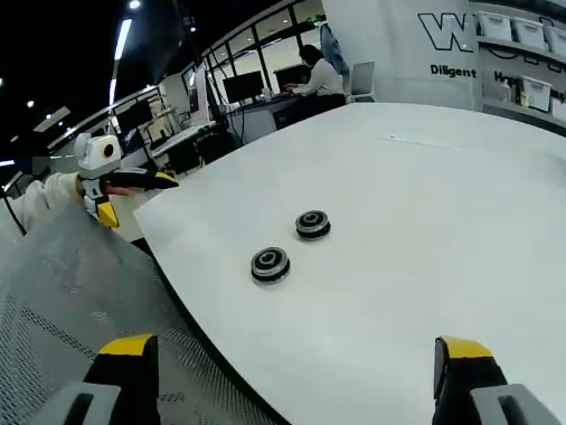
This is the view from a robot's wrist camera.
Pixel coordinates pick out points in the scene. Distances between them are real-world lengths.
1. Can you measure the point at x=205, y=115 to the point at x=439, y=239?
0.870 m.
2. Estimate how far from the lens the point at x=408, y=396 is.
0.113 m.
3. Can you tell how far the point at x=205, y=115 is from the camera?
0.831 m.
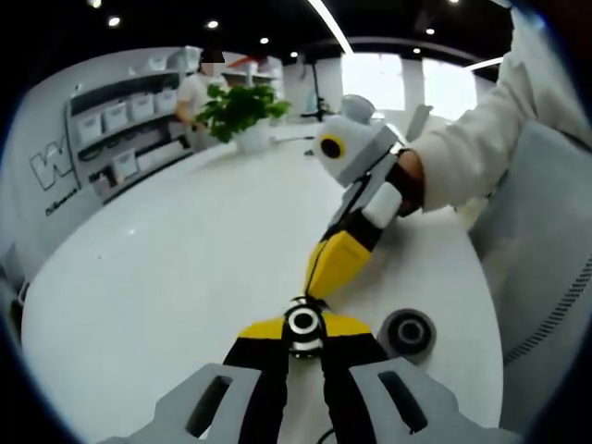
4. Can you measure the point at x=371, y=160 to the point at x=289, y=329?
0.158 m.
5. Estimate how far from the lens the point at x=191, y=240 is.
0.249 m.
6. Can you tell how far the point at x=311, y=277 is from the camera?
0.136 m.
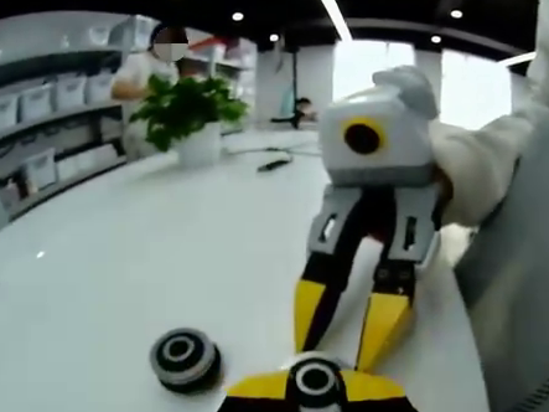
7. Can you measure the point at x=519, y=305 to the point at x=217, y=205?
0.410 m.
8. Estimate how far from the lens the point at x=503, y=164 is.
0.184 m.
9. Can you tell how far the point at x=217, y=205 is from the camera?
0.419 m.
